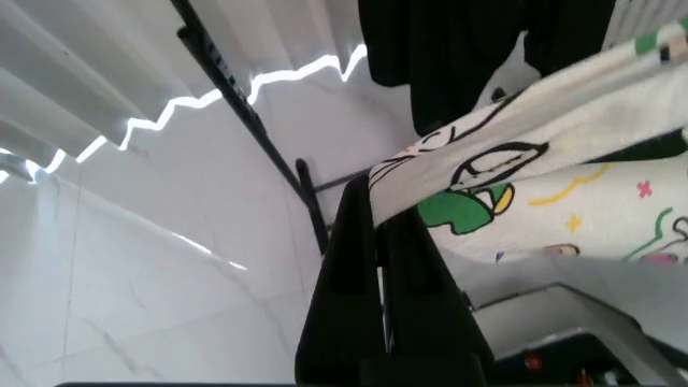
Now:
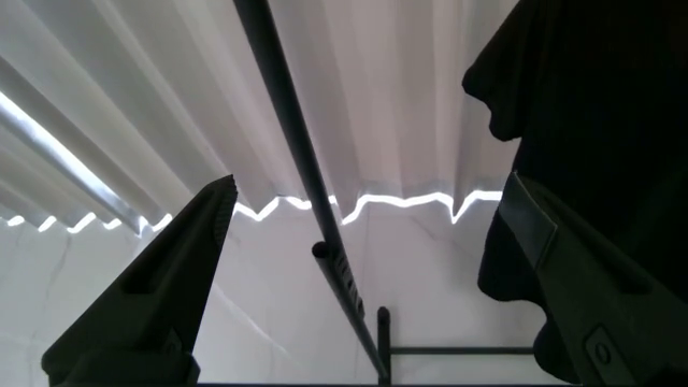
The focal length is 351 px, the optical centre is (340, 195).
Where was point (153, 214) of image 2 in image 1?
[39, 153]
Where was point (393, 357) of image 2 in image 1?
[318, 194]
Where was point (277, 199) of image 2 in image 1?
[171, 104]
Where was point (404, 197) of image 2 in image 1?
[295, 68]
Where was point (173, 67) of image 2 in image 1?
out of view
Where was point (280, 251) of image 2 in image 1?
[191, 148]
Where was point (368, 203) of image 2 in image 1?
[263, 86]
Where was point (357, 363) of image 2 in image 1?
[290, 213]
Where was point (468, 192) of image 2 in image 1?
[351, 49]
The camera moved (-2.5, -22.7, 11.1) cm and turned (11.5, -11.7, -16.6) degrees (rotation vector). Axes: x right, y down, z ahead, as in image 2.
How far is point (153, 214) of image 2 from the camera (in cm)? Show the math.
Match in image 1: (39, 153)
Lens distortion: small
Without the rotation = (39, 153) rotated by (-11.5, 11.7, 16.6) degrees = (161, 161)
Disparity in y = 161 − 214 = -53 px
Pixels from centre = 161 − 195 = -34 px
Depth = (focal length × move down − pixels from centre × move ahead) / disparity = (351 × (-22.7) − (-34) × 11.1) / (-53) = (-7967.7 − (-377.4)) / (-53) = -7590.3 / (-53) = 143.2 cm
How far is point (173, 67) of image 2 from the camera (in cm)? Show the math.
Match in image 1: out of view, so can't triangulate
Depth by eye ≈ 96.0 cm
